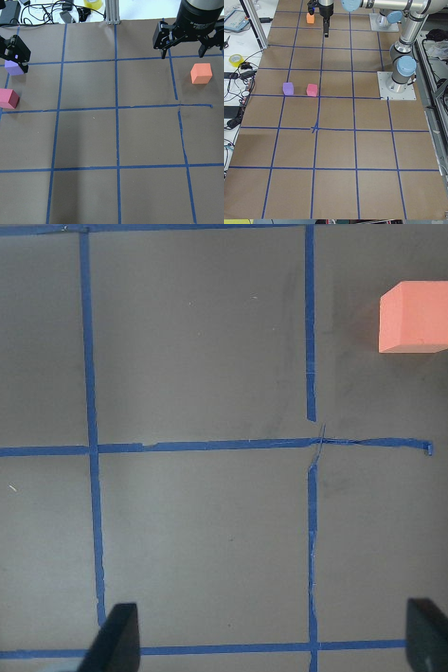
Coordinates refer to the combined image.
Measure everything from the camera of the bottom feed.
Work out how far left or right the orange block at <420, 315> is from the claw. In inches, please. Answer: 6.3 right
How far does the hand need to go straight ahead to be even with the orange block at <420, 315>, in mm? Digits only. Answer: 278
